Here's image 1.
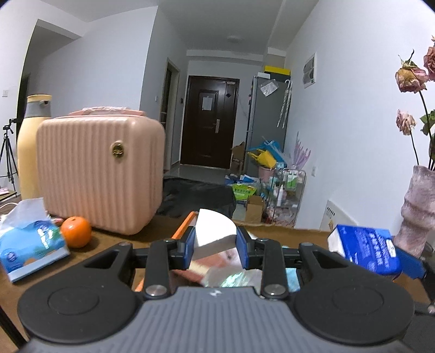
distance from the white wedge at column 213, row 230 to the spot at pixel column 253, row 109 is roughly 2.86 m
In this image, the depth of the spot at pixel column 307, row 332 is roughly 0.04 m.
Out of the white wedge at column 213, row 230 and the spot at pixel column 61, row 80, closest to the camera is the white wedge at column 213, row 230.
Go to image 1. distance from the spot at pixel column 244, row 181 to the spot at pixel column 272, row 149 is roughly 0.65 m
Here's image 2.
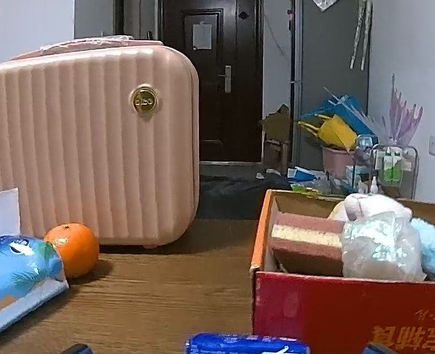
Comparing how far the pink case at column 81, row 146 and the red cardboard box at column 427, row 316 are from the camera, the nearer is the red cardboard box.
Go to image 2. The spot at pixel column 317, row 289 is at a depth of 0.27 m.
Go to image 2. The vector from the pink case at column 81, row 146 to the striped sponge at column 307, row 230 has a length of 0.27 m.
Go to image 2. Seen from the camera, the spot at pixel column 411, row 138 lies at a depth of 2.06 m.
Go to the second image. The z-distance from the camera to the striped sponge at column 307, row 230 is 0.34 m.
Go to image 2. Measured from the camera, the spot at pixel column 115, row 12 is 3.52 m away.
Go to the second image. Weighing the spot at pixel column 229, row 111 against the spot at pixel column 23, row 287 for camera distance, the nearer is the spot at pixel column 23, row 287.
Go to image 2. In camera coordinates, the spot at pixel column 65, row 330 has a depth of 0.32 m.
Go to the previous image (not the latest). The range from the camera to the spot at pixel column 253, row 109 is 2.75 m.
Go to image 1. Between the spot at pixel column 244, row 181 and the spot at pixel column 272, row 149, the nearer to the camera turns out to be the spot at pixel column 272, row 149.
